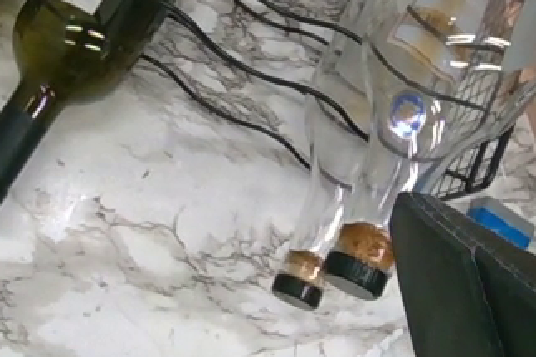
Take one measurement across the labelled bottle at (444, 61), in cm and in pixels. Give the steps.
True size ~ 8.4 cm
Edge pixels: (367, 32), (533, 95)
Size in pixels = sqrt((533 - 367)**2 + (95 - 32)**2) = 178 px
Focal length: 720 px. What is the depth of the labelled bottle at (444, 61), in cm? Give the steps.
Distance = focal length * true size / size in pixels = 720 * 8.4 / 178 = 34.0 cm
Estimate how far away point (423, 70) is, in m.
0.341
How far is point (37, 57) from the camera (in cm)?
40.0
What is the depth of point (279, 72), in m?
0.508
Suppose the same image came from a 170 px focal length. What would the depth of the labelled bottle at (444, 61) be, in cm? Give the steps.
Distance = focal length * true size / size in pixels = 170 * 8.4 / 178 = 8.0 cm
